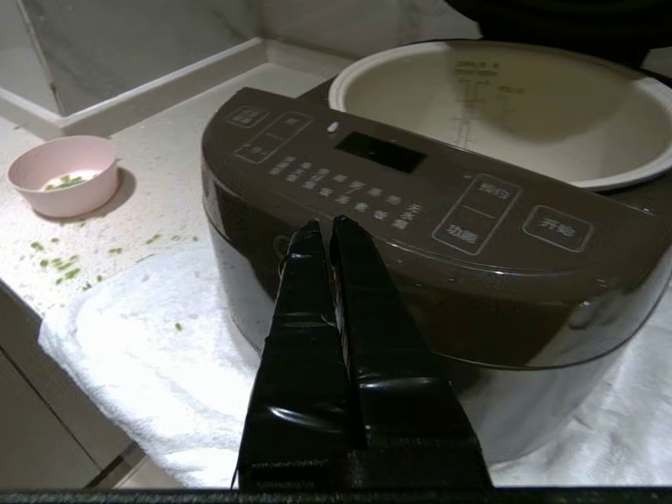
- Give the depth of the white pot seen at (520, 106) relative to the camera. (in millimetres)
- 424 millimeters
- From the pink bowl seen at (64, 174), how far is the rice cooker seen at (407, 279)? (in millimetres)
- 525 millimeters
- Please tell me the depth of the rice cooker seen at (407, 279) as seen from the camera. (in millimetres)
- 171 millimeters
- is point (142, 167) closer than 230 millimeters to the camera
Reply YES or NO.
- NO
